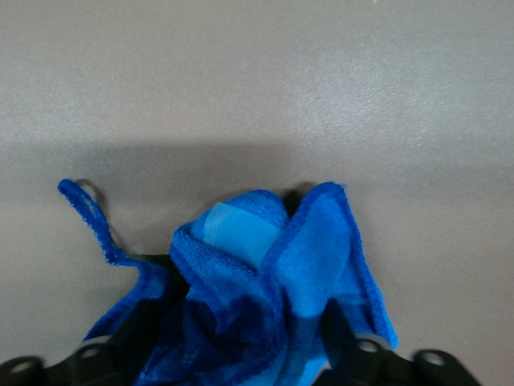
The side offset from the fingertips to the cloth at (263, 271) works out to 1.2 cm right.
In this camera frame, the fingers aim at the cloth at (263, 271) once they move up.
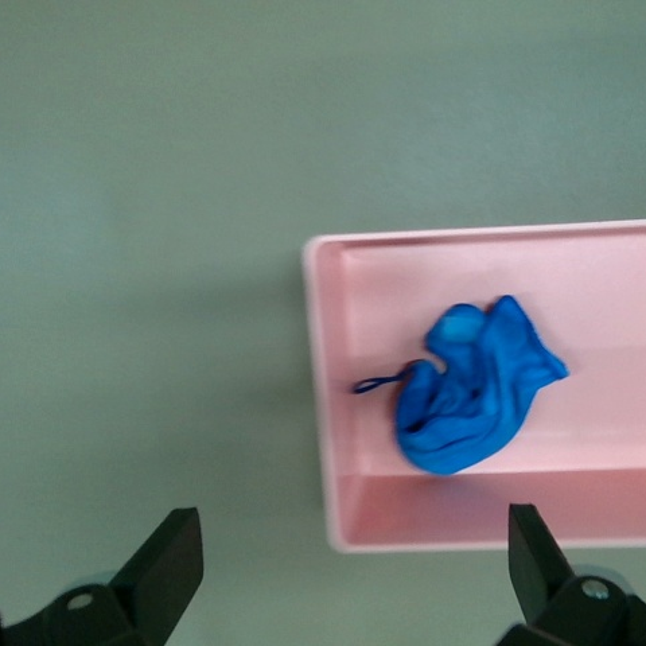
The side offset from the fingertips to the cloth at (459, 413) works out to 7.3 cm right.
